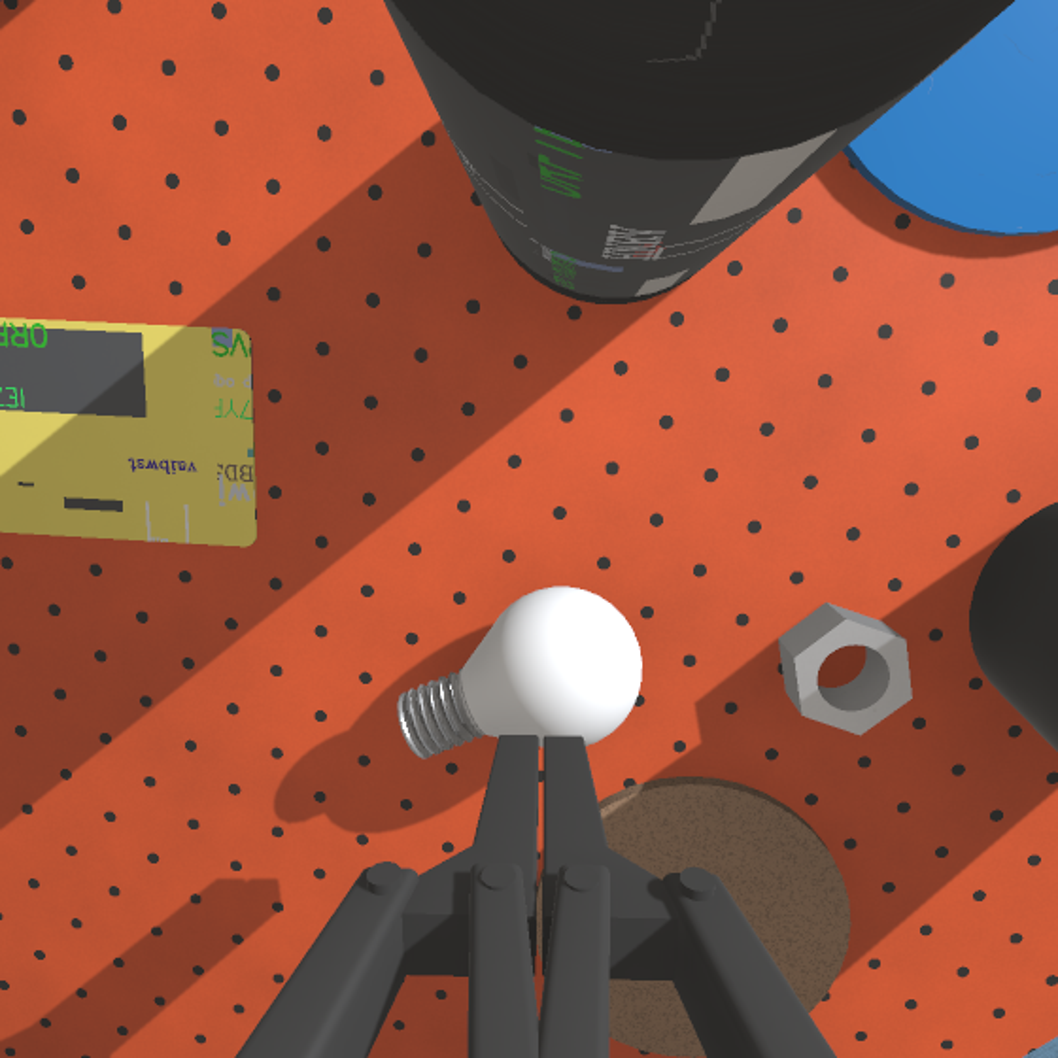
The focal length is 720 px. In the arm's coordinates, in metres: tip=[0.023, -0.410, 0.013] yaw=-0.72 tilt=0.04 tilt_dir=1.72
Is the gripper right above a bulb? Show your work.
Bulb: pixel (533, 677)
Spot straight below the gripper: (543, 721)
Error right in the image ≈ -0.002 m
Error up in the image ≈ 0.010 m
Image right, in the arm's axes = (cos(yaw), sin(yaw)) = (cos(-0.72), sin(-0.72)) = (0.752, -0.659)
Image up, in the arm's axes = (-sin(yaw), cos(yaw)) = (0.659, 0.752)
Move = error right · image right + error up · image up = -0.002 · (0.752, -0.659) + 0.010 · (0.659, 0.752) = (0.005, 0.009) m
New position = tip + move = (0.023, -0.410) + (0.005, 0.009) = (0.028, -0.401) m
Length of the move = √(0.005² + 0.009²) = 0.010 m
Lined up (within 0.02 m)? 0.010 < 0.02, so yes
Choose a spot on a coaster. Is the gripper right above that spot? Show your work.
Coaster: pixel (756, 871)
Spot straight below the gripper: (543, 721)
Error right in the image ≈ 0.057 m
Error up in the image ≈ -0.057 m
Image right, in the arm's axes = (cos(yaw), sin(yaw)) = (cos(-0.72), sin(-0.72)) = (0.752, -0.659)
Image up, in the arm's axes = (-sin(yaw), cos(yaw)) = (0.659, 0.752)
Move = error right · image right + error up · image up = 0.057 · (0.752, -0.659) + (-0.057) · (0.659, 0.752) = (0.005, -0.080) m
New position = tip + move = (0.023, -0.410) + (0.005, -0.080) = (0.028, -0.490) m
Length of the move = √(0.005² + (-0.080)²) = 0.080 m
Lined up (within 0.02 m)? 0.080 ≥ 0.02, so no
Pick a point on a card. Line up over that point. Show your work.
Card: pixel (127, 431)
Spot straight below the gripper: (543, 721)
Error right in the image ≈ -0.106 m
Error up in the image ≈ 0.057 m
Image right, in the arm's axes = (cos(yaw), sin(yaw)) = (cos(-0.72), sin(-0.72)) = (0.752, -0.659)
Image up, in the arm's axes = (-sin(yaw), cos(yaw)) = (0.659, 0.752)
Move = error right · image right + error up · image up = -0.106 · (0.752, -0.659) + 0.057 · (0.659, 0.752) = (-0.042, 0.113) m
New position = tip + move = (0.023, -0.410) + (-0.042, 0.113) = (-0.019, -0.297) m
Length of the move = √((-0.042)² + 0.113²) = 0.121 m
Lined up already (within 0.02 m)? 0.121 ≥ 0.02, so no
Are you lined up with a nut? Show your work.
Nut: pixel (858, 694)
Spot straight below the gripper: (543, 721)
Error right in the image ≈ 0.077 m
Error up in the image ≈ -0.004 m
Image right, in the arm's axes = (cos(yaw), sin(yaw)) = (cos(-0.72), sin(-0.72)) = (0.752, -0.659)
Image up, in the arm's axes = (-sin(yaw), cos(yaw)) = (0.659, 0.752)
Move = error right · image right + error up · image up = 0.077 · (0.752, -0.659) + (-0.004) · (0.659, 0.752) = (0.055, -0.054) m
New position = tip + move = (0.023, -0.410) + (0.055, -0.054) = (0.078, -0.464) m
Length of the move = √(0.055² + (-0.054)²) = 0.077 m
Lined up (within 0.02 m)? 0.077 ≥ 0.02, so no
